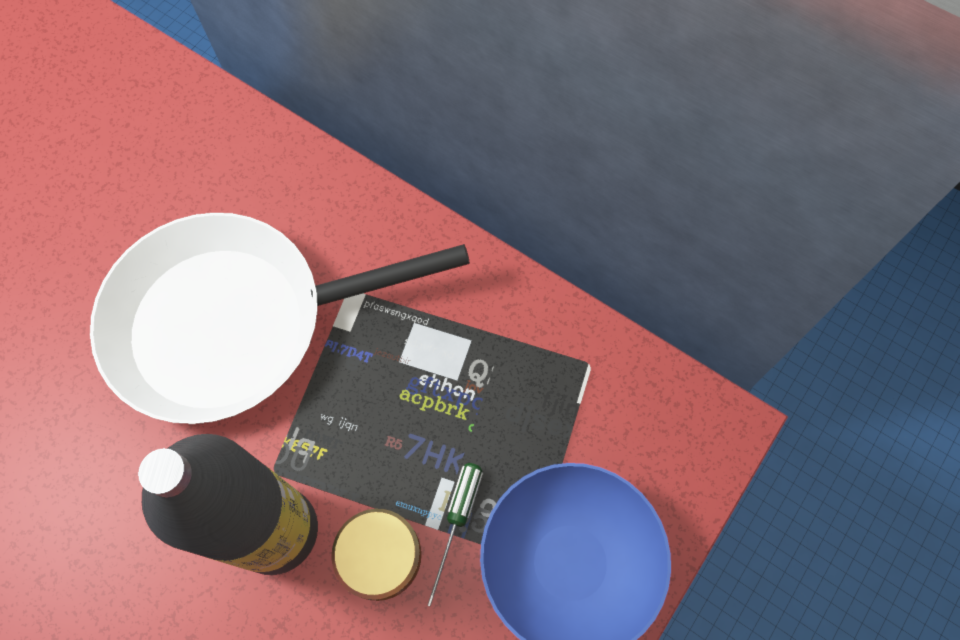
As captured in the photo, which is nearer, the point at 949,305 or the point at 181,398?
the point at 181,398

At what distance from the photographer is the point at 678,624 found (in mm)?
1655

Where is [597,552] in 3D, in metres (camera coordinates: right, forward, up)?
(0.116, 0.829, -0.230)

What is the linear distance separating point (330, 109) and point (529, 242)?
474mm

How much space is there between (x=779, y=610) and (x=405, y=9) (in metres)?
1.323

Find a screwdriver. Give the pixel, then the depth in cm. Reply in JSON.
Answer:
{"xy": [460, 507], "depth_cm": 83.2}

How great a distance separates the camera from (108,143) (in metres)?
1.019

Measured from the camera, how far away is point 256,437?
0.884 metres

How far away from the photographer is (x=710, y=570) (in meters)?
1.691

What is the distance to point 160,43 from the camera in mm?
1072

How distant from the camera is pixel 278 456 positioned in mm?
873

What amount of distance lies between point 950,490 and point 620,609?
1270 mm

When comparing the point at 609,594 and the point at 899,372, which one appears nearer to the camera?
the point at 609,594

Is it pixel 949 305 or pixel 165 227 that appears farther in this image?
pixel 949 305

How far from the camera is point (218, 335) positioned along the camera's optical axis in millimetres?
922

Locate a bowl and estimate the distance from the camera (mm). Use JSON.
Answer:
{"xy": [575, 556], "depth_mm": 828}

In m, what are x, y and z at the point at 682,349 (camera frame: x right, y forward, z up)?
(0.378, 1.563, -0.055)

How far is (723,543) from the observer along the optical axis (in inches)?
67.32
